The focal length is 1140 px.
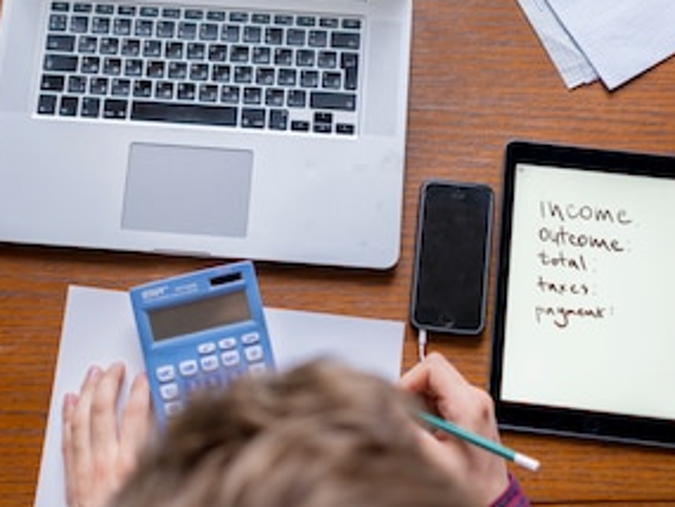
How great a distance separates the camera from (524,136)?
0.93m

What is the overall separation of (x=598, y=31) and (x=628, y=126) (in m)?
0.08

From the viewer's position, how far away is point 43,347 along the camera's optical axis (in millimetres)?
882

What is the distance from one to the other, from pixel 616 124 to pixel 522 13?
0.12 metres

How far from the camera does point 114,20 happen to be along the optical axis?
915 mm

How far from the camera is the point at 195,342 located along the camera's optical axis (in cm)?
86

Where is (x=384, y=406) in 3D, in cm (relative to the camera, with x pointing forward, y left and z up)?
(60, -2, -8)

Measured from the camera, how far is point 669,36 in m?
0.95

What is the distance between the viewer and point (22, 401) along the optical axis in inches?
34.3

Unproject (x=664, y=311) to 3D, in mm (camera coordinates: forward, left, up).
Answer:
(897, -250, -44)

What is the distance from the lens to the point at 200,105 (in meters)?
0.91

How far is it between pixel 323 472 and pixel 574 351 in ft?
1.30

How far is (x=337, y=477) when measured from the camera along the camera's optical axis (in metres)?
0.54

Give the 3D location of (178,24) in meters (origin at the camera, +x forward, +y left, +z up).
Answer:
(0.92, 0.13, 0.19)

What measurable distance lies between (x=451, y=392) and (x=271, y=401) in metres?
0.28

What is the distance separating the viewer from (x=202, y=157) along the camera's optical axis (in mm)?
902

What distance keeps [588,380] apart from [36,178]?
1.50 ft

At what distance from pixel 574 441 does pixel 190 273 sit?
1.04 ft
